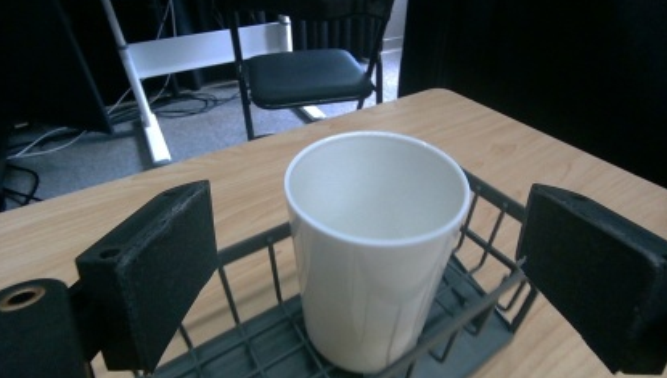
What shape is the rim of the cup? Round
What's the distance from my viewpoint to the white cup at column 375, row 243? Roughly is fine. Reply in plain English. From where the picture was taken, the white cup at column 375, row 243 is about 0.1 m away.
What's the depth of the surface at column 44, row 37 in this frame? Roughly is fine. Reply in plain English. Relative to the camera, the surface at column 44, row 37 sits at a depth of 1.2 m.
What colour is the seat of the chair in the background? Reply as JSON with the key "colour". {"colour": "black"}
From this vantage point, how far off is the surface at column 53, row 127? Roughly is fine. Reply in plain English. The z-distance from the camera to the surface at column 53, row 127 is 1.7 m.
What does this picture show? A white cup stands in a dark wire basket on a wooden table between two black gripper fingers, with a folding chair in the background.
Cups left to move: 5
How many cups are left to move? 5 cups
